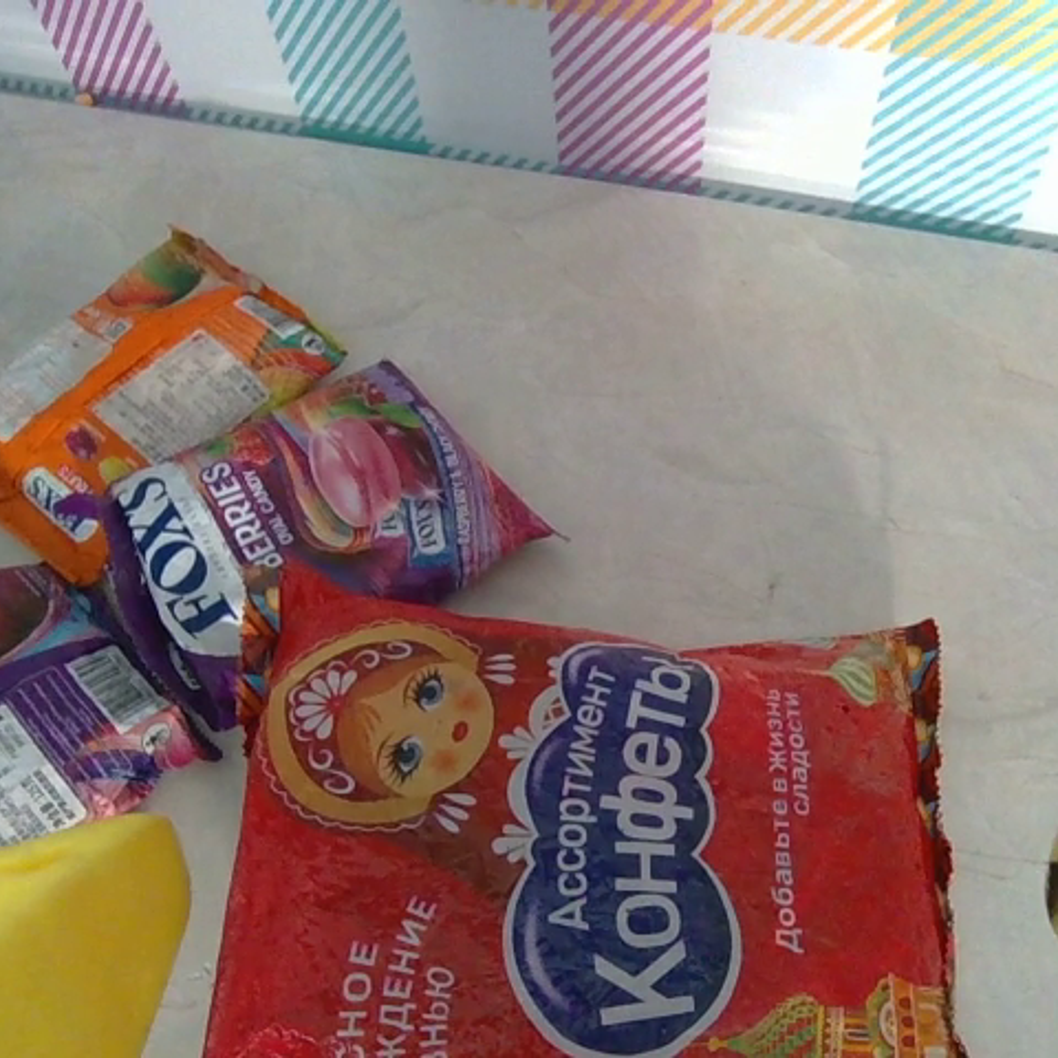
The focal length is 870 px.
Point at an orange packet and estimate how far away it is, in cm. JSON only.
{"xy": [188, 347], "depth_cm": 38.8}
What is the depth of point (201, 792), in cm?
30.9
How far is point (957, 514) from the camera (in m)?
0.362
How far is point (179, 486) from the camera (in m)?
0.331
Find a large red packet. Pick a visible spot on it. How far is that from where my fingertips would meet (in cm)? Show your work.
Where the fingertips would meet: at (616, 858), depth ≈ 9.3 cm
Large red packet: at (527, 838), depth ≈ 23.6 cm
Ahead = object depth - fingertip depth = 23.6 - 9.3 = 14.3 cm
Right of the fingertips ≈ -2.2 cm
Down from the fingertips ≈ 4.9 cm
Straight-line distance = sqrt(ahead^2 + right^2 + down^2) = sqrt(14.3^2 + (-2.2)^2 + 4.9^2) = 15.3 cm
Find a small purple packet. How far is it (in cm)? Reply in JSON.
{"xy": [42, 732], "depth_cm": 28.7}
